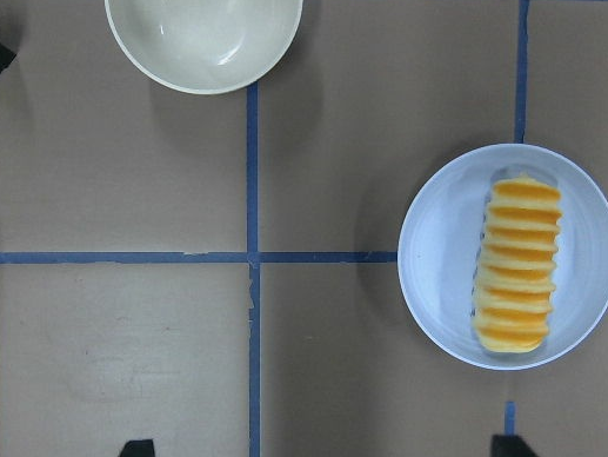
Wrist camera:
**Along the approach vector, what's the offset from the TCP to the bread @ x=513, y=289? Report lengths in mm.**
304 millimetres

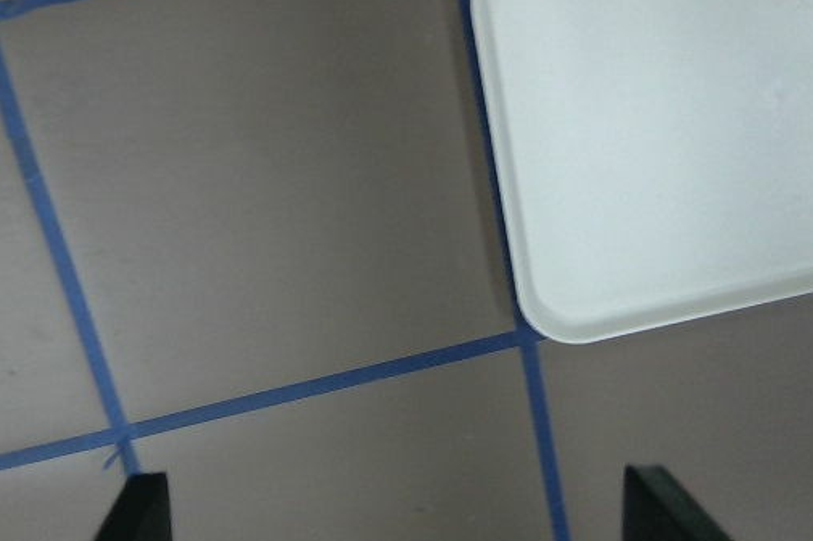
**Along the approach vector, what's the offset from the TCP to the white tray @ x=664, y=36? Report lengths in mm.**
242 millimetres

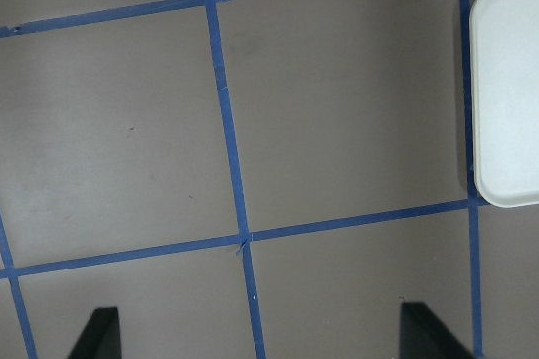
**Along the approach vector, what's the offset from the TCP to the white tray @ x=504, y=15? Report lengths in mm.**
299 millimetres

